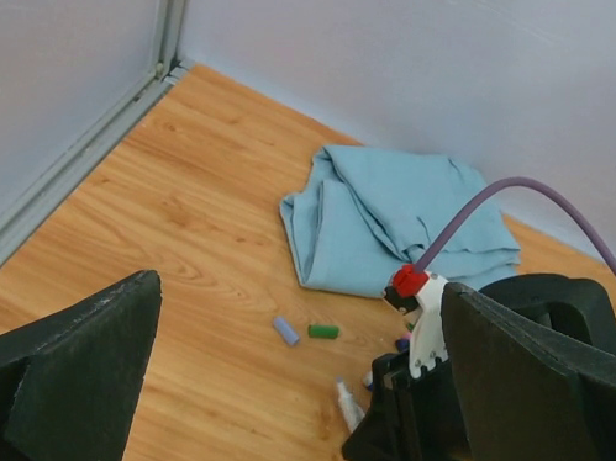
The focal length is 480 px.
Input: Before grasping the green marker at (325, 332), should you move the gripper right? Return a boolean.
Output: True
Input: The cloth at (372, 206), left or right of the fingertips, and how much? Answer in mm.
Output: Right: 80 mm.
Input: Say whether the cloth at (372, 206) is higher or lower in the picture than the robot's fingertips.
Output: Higher.
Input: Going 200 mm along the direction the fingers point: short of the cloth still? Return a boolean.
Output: True
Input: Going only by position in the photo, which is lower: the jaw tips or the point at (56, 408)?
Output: The point at (56, 408).
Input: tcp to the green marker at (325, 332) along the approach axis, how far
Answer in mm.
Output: 154 mm.
